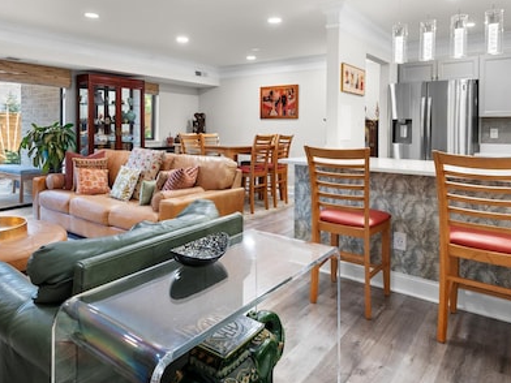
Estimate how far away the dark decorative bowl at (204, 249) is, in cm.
117.9
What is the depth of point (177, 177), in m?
3.828
